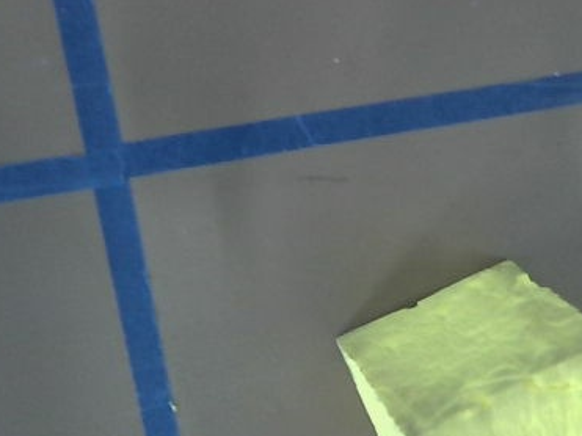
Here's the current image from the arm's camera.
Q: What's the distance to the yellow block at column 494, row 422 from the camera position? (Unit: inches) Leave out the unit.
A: 6.9
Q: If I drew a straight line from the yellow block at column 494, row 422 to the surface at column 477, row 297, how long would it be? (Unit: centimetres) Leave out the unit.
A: 5.3
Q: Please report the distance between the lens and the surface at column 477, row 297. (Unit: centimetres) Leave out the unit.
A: 22.2
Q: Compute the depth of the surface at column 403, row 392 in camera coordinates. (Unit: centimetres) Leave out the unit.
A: 19.2
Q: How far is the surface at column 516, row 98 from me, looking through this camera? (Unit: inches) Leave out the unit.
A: 8.7
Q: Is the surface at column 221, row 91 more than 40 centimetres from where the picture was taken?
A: No
